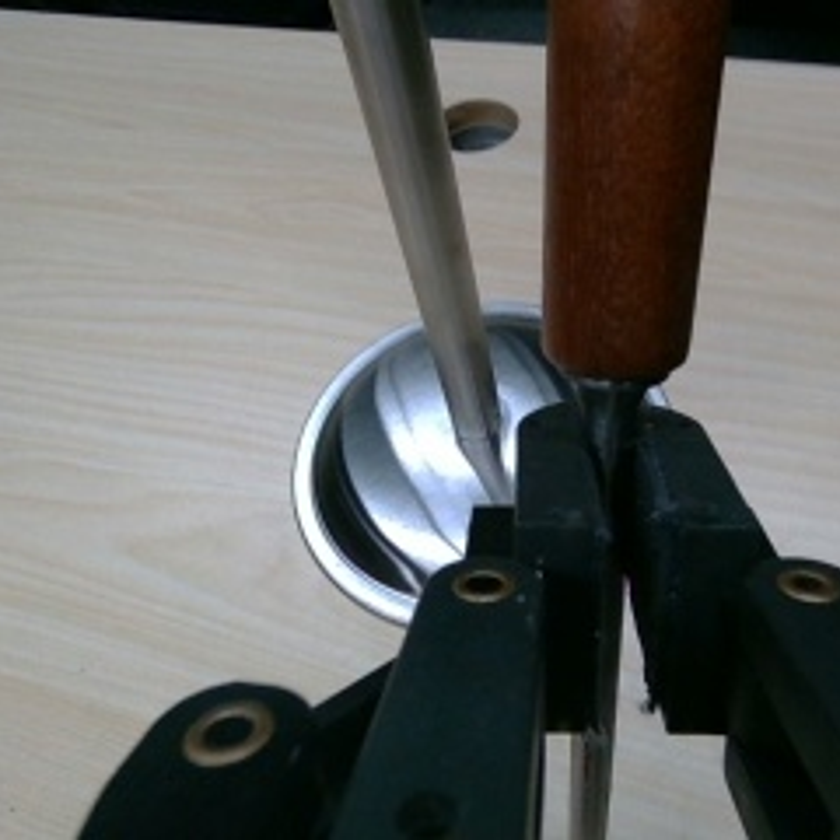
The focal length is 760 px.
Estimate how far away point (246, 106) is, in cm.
44.7
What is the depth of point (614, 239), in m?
0.080
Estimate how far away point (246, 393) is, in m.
0.324
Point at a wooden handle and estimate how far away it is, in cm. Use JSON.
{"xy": [635, 47], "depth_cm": 7.2}
